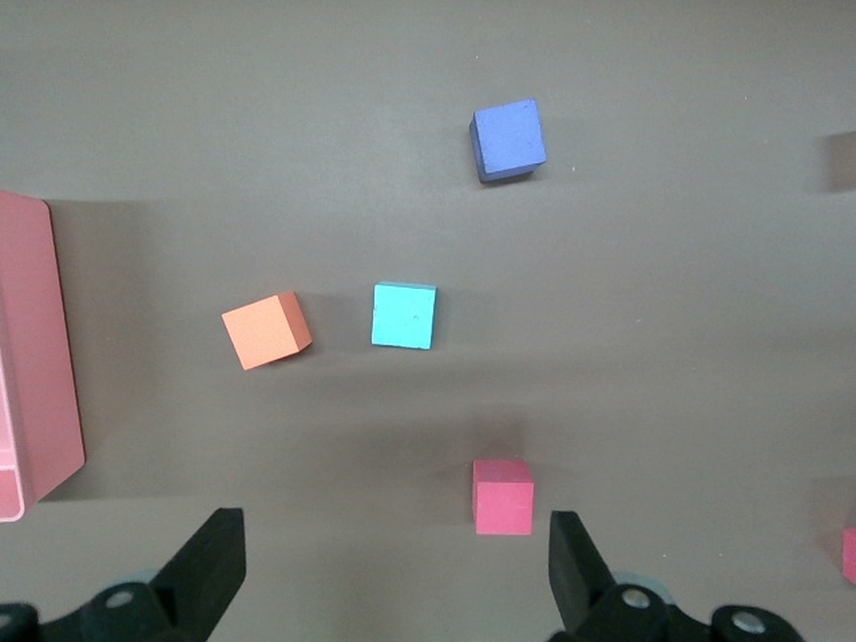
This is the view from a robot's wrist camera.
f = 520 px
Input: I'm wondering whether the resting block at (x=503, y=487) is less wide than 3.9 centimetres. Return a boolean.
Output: False
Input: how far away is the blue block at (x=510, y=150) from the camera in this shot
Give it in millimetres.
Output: 483 millimetres
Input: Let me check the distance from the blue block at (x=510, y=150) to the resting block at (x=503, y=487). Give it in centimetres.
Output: 33.5 centimetres
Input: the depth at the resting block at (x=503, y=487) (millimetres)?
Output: 536 millimetres
